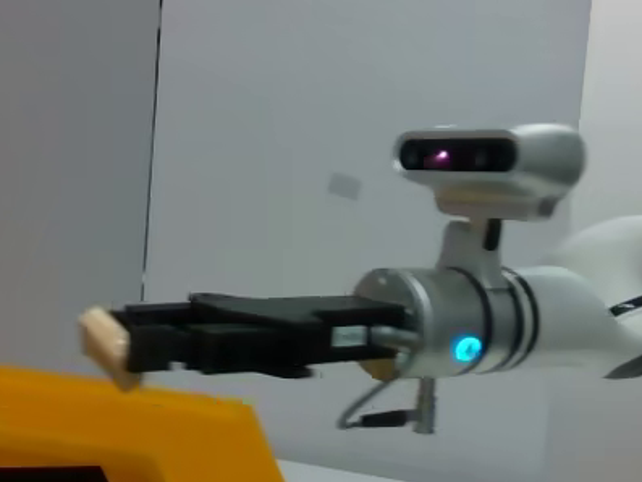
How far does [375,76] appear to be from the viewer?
92.4 centimetres

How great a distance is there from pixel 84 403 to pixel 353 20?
47.3cm

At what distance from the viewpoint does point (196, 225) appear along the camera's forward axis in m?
0.97

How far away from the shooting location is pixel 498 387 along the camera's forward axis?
901 millimetres

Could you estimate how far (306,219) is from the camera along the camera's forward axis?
0.94 m

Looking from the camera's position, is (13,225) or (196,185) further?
(196,185)

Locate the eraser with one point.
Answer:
[104,342]

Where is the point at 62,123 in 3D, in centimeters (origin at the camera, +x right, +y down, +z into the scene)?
(-21.7, -9.9, 81.9)

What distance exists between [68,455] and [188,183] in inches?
20.57

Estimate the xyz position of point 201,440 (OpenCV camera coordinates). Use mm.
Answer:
(-73, 122, 595)

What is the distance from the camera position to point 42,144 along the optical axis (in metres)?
0.80

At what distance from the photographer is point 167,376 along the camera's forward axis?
3.221 feet

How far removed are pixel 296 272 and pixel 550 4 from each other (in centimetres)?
32.9

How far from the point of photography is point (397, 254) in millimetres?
923

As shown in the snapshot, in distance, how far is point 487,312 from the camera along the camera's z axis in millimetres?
528

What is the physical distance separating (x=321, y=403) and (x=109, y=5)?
417 mm

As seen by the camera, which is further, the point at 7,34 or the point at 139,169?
the point at 139,169

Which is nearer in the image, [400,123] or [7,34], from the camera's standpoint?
[7,34]
